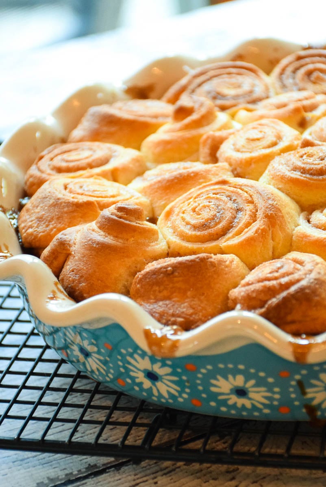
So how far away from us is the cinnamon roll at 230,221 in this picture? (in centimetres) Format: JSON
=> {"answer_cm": 39.4}
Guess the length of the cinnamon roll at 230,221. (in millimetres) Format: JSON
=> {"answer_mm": 63}
